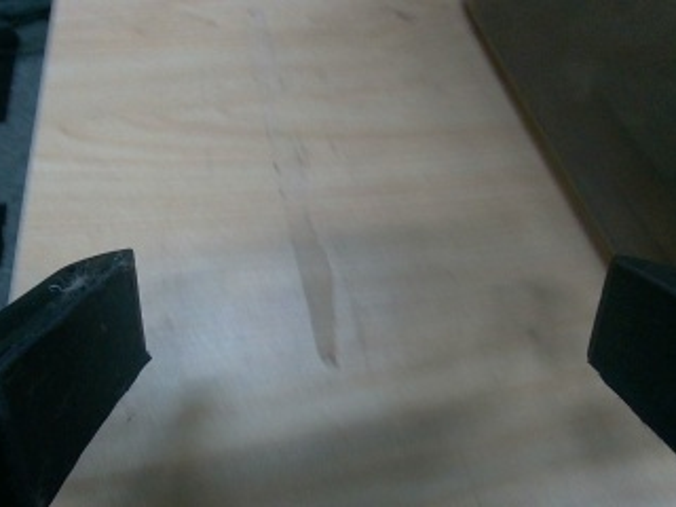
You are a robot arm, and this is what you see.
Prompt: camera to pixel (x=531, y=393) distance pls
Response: 11.5 centimeters.

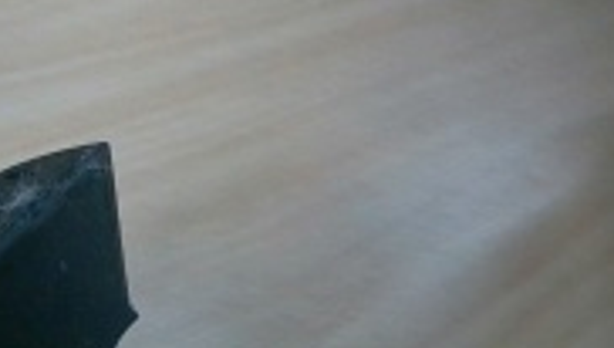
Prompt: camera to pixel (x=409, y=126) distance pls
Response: 16.4 centimeters.

